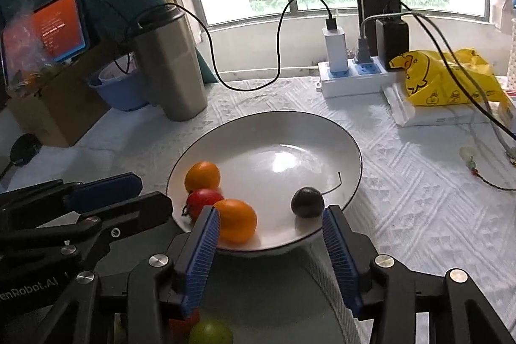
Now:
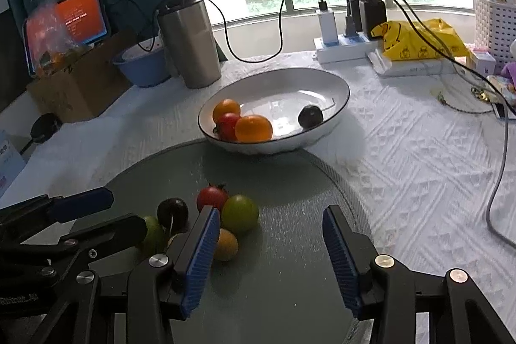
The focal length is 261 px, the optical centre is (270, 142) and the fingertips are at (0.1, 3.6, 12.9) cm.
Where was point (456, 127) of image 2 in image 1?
[488, 215]
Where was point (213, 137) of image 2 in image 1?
[183, 220]
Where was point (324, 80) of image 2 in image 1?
[329, 134]
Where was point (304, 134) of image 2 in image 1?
[297, 243]
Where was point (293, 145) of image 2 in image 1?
[284, 251]
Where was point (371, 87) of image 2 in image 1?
[387, 143]
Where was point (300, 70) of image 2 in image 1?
[300, 115]
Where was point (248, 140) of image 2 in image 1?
[226, 238]
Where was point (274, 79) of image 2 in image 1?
[266, 126]
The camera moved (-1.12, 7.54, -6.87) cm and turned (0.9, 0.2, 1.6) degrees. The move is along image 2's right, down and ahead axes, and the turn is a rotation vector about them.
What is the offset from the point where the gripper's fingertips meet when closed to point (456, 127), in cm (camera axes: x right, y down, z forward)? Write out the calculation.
In image 1: (488, 215)
Lens distortion: too large to triangulate
Depth by eye ≈ 22.7 cm
Right of the camera ≈ 20.0 cm
Down from the camera ≈ -1.6 cm
From the fingertips = (right, down, depth) − fingertips = (20.0, -1.6, 22.7) − (0.1, 3.6, 12.9) = (19.9, -5.2, 9.8) cm
Would the fingertips close on that exact spot? no
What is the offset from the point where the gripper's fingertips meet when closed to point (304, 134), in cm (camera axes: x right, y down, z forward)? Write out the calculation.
In image 1: (297, 243)
Lens distortion: small
With the camera's turn undone = (297, 243) rotated by (-0.9, -0.2, -1.6) degrees = (299, 247)
Shift in y = 247 − 134 = 113 px
Pixels from centre = 247 − 142 = 105 px
Depth = (focal length × move down − pixels from centre × move ahead) / shift = (261 × 7.54 − 105 × (-6.87)) / 113 = (1967.94 − (-721.35)) / 113 = 2689.29 / 113 = 23.8 cm
Right of the camera = (x − centre x) × depth / focal length = (304 − 270) × 23.8 / 261 = 3.1 cm
Down from the camera = (y − centre y) × depth / focal length = (134 − 142) × 23.8 / 261 = -0.7 cm
From the fingertips = (right, down, depth) − fingertips = (3.1, -0.7, 23.8) − (0.1, 3.6, 12.9) = (3.0, -4.3, 10.9) cm
Would the fingertips close on that exact spot? no
